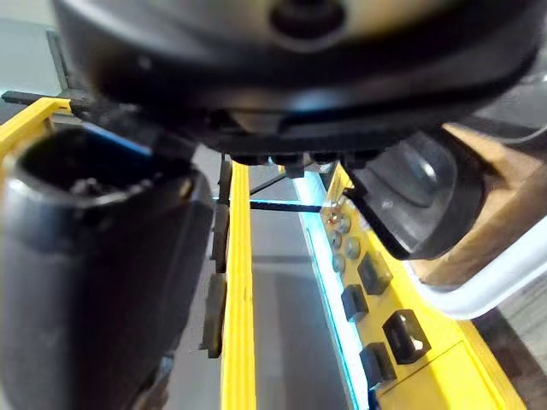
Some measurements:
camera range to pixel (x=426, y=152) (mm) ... 259
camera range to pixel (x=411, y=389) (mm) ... 707
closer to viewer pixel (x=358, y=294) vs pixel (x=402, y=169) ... pixel (x=402, y=169)
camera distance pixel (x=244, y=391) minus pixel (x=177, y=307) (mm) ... 351
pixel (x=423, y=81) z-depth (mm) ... 49
